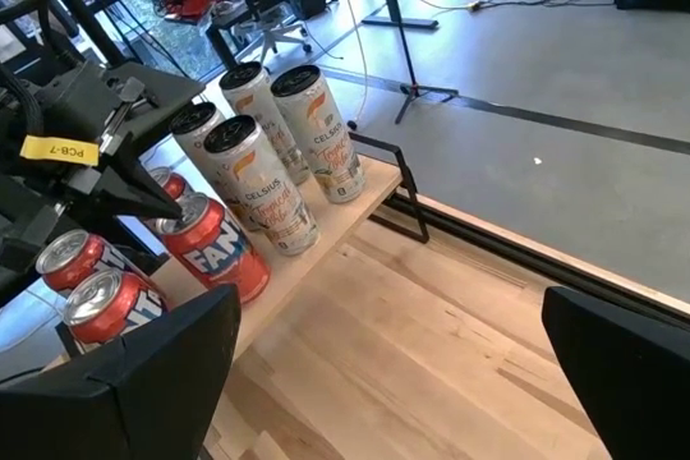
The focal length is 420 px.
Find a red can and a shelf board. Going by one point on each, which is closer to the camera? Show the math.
Red can: at (206, 242), depth ≈ 37.5 cm
Shelf board: at (339, 217), depth ≈ 49.5 cm
Comparison: 37.5 < 49.5
Closer to the camera: red can
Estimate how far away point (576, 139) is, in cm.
185.8
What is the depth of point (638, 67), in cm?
204.9
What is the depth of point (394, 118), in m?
2.429
